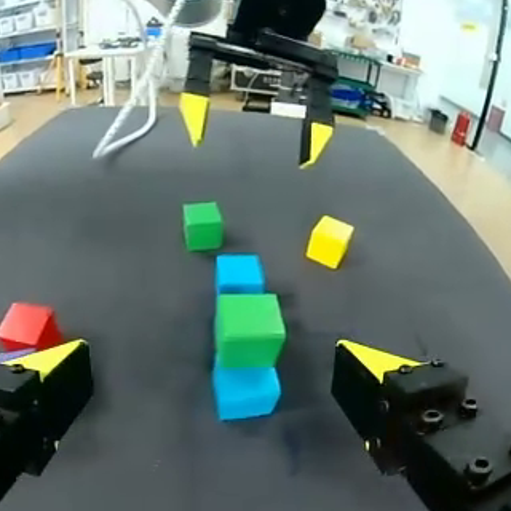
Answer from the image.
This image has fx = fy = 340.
**Could you tell me the width of the green cube near (248, 323)?**
about 3.3cm

**Determine whether the red cube near (27, 326) or the yellow cube near (329, 238) is closer to the camera.**
the red cube

**the small solid blue cube near (237, 272) vs the green cube near (248, 323), which is further away**
the small solid blue cube

